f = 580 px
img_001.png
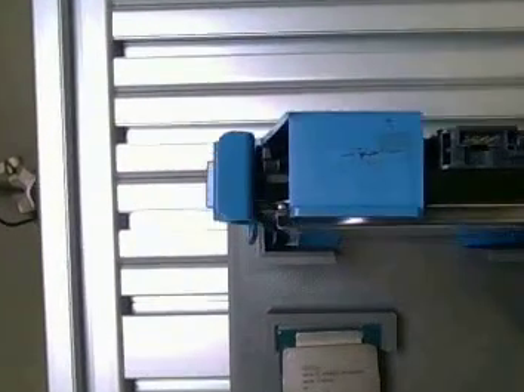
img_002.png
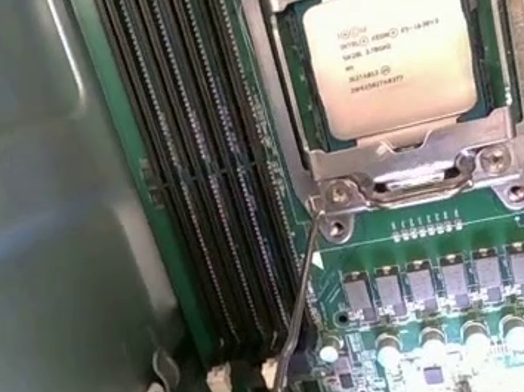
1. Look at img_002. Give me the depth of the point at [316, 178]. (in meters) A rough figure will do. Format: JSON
{"answer_m": 0.18}
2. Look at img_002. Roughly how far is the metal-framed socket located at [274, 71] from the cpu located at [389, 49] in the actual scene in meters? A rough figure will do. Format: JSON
{"answer_m": 0.04}
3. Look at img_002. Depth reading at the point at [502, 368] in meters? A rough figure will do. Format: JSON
{"answer_m": 0.19}
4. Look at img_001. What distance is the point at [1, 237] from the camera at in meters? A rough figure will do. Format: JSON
{"answer_m": 1.16}
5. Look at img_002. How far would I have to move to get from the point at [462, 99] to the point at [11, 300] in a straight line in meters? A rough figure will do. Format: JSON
{"answer_m": 0.13}
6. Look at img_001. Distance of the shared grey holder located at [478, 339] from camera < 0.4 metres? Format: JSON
{"answer": true}
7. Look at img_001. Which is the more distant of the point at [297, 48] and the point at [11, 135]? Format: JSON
{"answer": "point at [11, 135]"}
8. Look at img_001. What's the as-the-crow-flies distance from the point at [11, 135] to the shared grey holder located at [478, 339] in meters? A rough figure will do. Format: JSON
{"answer_m": 1.10}
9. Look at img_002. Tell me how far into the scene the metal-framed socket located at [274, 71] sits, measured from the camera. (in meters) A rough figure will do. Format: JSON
{"answer_m": 0.18}
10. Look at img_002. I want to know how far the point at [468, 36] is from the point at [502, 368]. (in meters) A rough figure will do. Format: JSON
{"answer_m": 0.11}
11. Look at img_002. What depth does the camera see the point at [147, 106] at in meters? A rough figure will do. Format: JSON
{"answer_m": 0.19}
